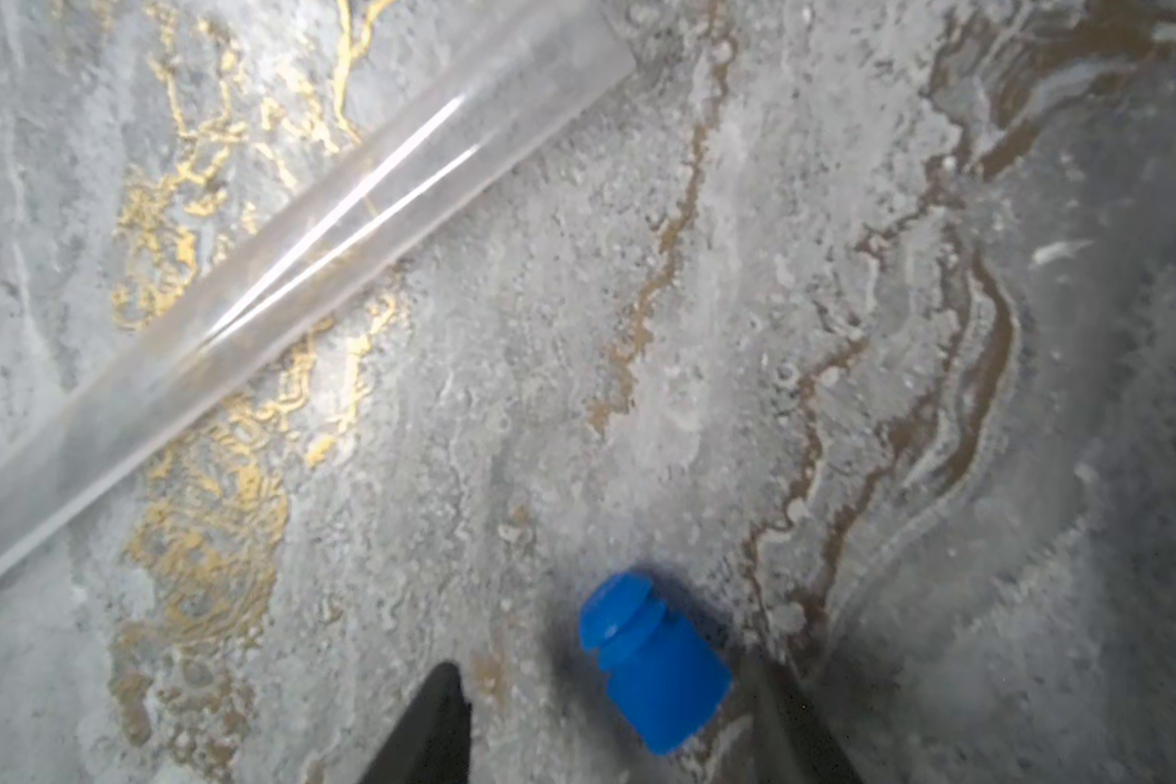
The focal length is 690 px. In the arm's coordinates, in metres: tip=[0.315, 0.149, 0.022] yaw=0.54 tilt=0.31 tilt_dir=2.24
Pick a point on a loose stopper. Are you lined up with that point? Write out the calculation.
Loose stopper: at (656, 665)
Where the gripper would land: (625, 682)
Error right in the picture ≈ 0.005 m
Error up in the picture ≈ 0.003 m
Picture right, in the arm's axes = (cos(yaw), sin(yaw)) = (cos(0.54), sin(0.54)) = (0.858, 0.514)
Picture up, in the arm's axes = (-sin(yaw), cos(yaw)) = (-0.514, 0.858)
Move = error right * picture right + error up * picture up = 0.005 * (0.858, 0.514) + 0.003 * (-0.514, 0.858) = (0.003, 0.005) m
Goal = tip + move = (0.315, 0.149) + (0.003, 0.005) = (0.318, 0.154) m
Distance to move = sqrt(0.003^2 + 0.005^2) = 0.006 m
Lined up (within 0.02 m)? 0.006 < 0.02, so yes
